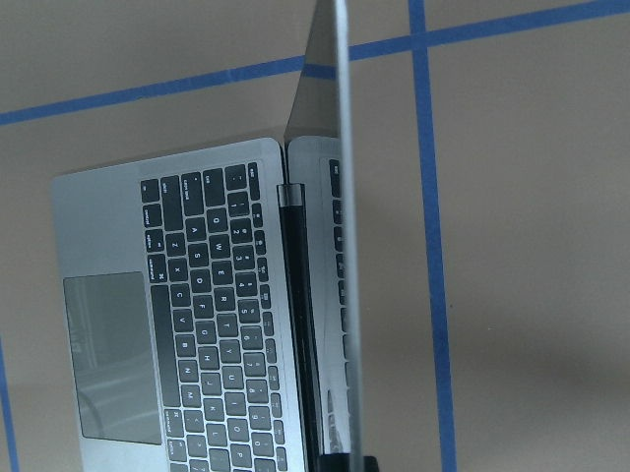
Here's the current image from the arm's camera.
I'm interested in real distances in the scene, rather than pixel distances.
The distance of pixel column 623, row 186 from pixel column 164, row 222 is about 31.1 cm.
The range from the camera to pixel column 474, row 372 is 30.7 cm.
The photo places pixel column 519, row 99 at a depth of 28.7 cm.
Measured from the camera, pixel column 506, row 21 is 28.5 cm away.
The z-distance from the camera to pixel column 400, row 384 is 32.2 cm.
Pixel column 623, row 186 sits 27.5 cm from the camera.
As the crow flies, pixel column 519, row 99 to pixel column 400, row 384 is 20.5 cm.
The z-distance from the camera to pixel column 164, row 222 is 35.0 cm.
